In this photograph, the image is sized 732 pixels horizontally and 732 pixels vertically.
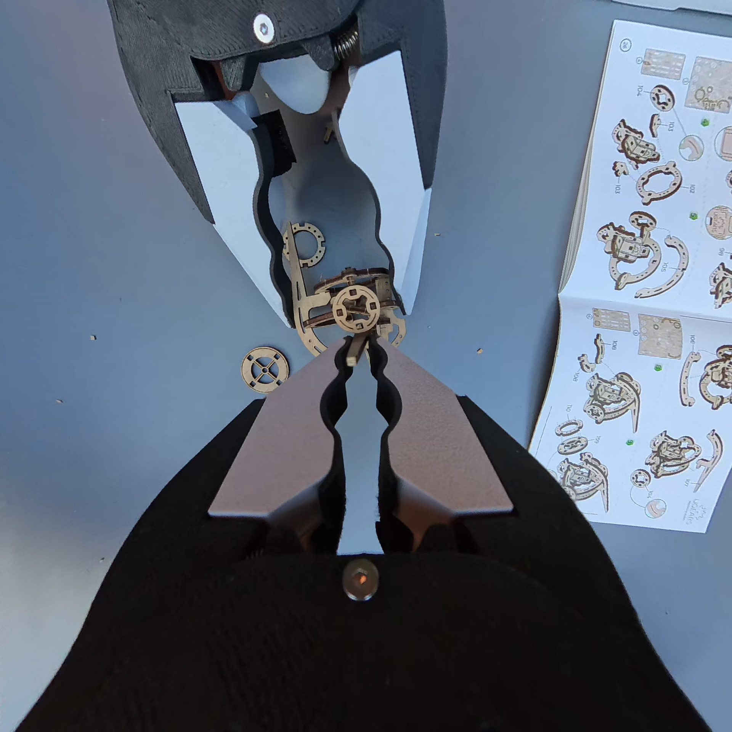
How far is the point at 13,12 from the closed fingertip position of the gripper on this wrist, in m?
0.26

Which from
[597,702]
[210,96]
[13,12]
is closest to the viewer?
[597,702]

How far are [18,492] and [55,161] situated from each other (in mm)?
209

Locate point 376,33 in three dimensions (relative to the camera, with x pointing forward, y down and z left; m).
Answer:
(0.091, -0.099, -0.003)

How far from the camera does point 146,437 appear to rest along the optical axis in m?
0.20

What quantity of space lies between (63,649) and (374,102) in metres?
0.38

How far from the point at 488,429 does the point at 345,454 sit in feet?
0.45

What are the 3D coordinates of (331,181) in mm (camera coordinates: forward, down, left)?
(183, -110, 21)

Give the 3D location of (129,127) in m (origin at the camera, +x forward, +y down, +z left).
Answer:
(0.176, -0.136, 0.135)

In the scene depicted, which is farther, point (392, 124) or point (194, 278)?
point (194, 278)

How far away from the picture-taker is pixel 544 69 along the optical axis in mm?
177

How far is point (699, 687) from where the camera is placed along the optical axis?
0.784ft

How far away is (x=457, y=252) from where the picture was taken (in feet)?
0.63

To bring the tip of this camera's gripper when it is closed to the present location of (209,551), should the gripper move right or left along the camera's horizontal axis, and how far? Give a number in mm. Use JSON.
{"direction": "left", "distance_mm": 28}

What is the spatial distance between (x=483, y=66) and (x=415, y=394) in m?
0.20

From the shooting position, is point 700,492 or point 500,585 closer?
point 500,585

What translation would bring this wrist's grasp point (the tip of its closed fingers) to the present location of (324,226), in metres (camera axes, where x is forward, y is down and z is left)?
(0.034, -0.072, 0.024)

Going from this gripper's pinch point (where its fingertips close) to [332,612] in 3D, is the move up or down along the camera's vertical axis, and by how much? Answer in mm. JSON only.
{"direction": "down", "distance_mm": 50}

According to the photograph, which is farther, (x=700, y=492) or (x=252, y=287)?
(x=700, y=492)

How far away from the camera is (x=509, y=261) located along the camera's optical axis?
192mm

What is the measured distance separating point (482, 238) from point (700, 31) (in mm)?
166

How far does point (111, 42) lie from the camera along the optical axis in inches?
6.68

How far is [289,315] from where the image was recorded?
0.17 metres

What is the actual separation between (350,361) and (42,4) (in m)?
0.26

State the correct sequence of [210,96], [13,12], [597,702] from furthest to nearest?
[13,12] > [210,96] > [597,702]

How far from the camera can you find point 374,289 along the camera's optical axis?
16.5 centimetres

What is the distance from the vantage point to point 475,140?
18.2 centimetres
